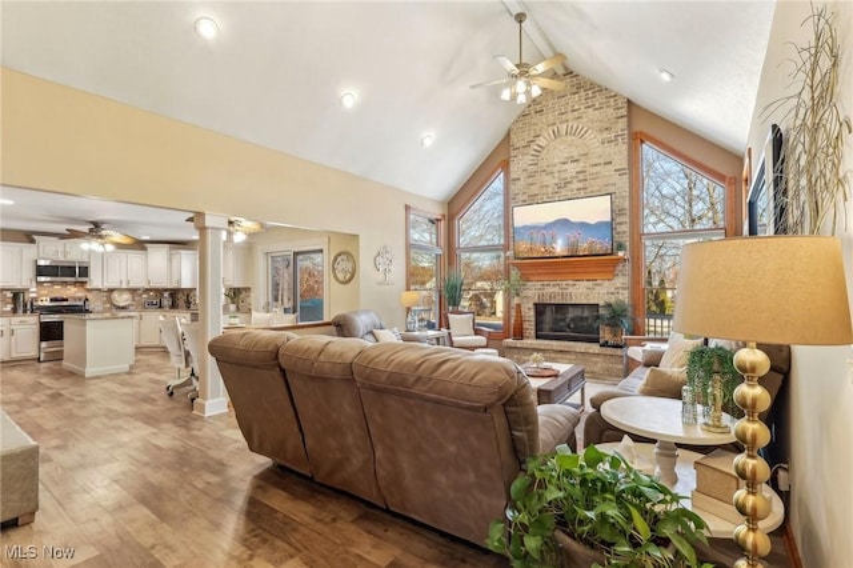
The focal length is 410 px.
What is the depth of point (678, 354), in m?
3.521
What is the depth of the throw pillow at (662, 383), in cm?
264.5
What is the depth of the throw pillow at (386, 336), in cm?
539.5
